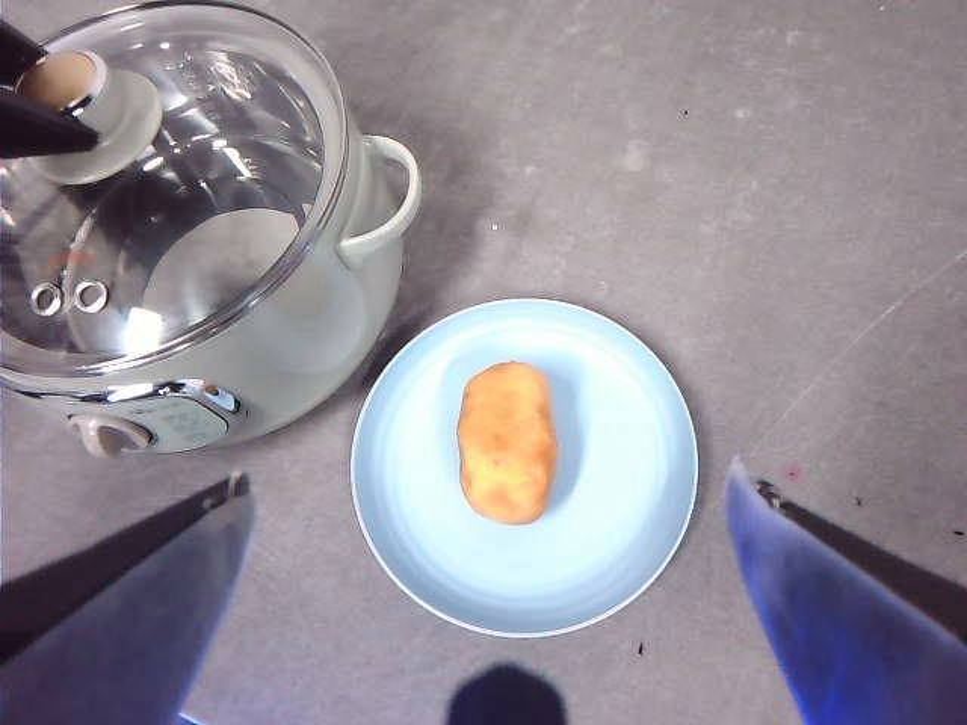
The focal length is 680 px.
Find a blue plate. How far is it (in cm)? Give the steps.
Location: (552, 574)
Endpoints: (403, 589), (646, 346)
Size in pixels = √((646 − 403)² + (589 − 346)²) = 344 px
Physical size ≈ 20.0 cm
Depth = focal length × physical size ÷ size in pixels = 680 × 20.0 ÷ 344 = 39.5 cm
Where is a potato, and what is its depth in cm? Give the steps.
Location: (505, 429)
Endpoints: (502, 363), (513, 523)
Size in pixels = √((513 − 502)² + (523 − 363)²) = 160 px
Physical size ≈ 8.9 cm
Depth = focal length × physical size ÷ size in pixels = 680 × 8.9 ÷ 160 = 37.8 cm
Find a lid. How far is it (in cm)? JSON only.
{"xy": [129, 265], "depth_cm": 46.4}
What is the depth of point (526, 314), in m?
0.438
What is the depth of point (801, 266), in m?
0.451
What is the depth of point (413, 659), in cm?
38.0
